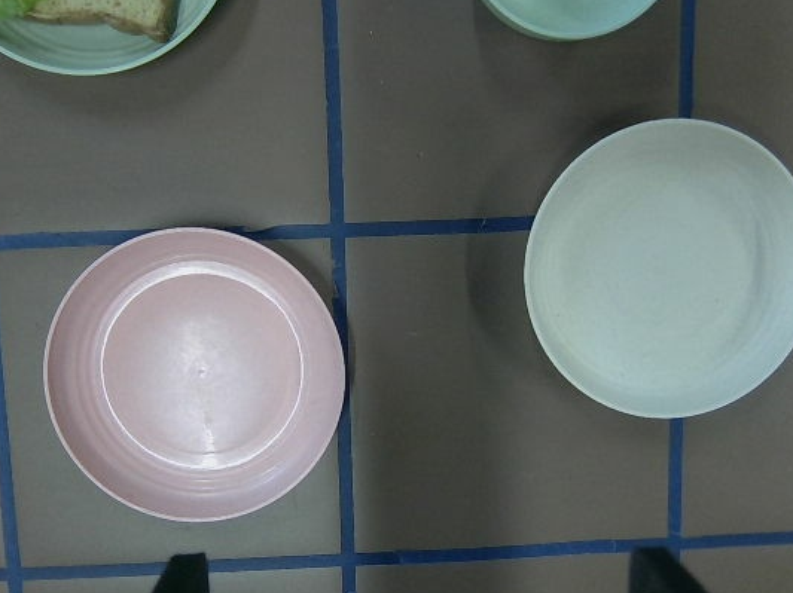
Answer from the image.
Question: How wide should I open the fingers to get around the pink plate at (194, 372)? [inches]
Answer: 8.1 inches

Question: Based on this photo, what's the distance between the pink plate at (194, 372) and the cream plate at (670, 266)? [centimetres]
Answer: 34.4 centimetres

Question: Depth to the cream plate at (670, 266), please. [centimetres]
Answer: 48.4 centimetres

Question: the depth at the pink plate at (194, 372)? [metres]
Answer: 0.492 metres

